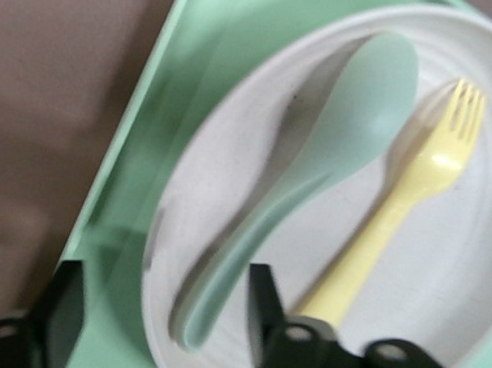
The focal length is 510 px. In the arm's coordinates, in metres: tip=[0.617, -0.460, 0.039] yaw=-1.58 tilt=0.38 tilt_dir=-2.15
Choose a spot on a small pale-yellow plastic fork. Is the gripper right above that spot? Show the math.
Small pale-yellow plastic fork: pixel (443, 156)
Spot straight below the gripper: (152, 279)
Error right in the image ~ 0.128 m
Error up in the image ~ 0.028 m
Image right, in the arm's axes = (cos(yaw), sin(yaw)) = (cos(-1.58), sin(-1.58)) = (-0.009, -1.000)
Image up, in the arm's axes = (-sin(yaw), cos(yaw)) = (1.000, -0.009)
Move = error right * image right + error up * image up = 0.128 * (-0.009, -1.000) + 0.028 * (1.000, -0.009) = (0.027, -0.128) m
Goal = tip + move = (0.617, -0.460) + (0.027, -0.128) = (0.644, -0.588) m
Length of the move = sqrt(0.027**2 + (-0.128)**2) = 0.131 m
Lined up (within 0.02 m)? 0.131 >= 0.02, so no
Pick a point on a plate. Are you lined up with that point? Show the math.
Plate: pixel (451, 271)
Spot straight below the gripper: (152, 279)
Error right in the image ~ 0.153 m
Error up in the image ~ -0.040 m
Image right, in the arm's axes = (cos(yaw), sin(yaw)) = (cos(-1.58), sin(-1.58)) = (-0.009, -1.000)
Image up, in the arm's axes = (-sin(yaw), cos(yaw)) = (1.000, -0.009)
Move = error right * image right + error up * image up = 0.153 * (-0.009, -1.000) + (-0.040) * (1.000, -0.009) = (-0.041, -0.153) m
Goal = tip + move = (0.617, -0.460) + (-0.041, -0.153) = (0.576, -0.613) m
Length of the move = sqrt((-0.041)**2 + (-0.153)**2) = 0.158 m
Lined up (within 0.02 m)? 0.158 >= 0.02, so no
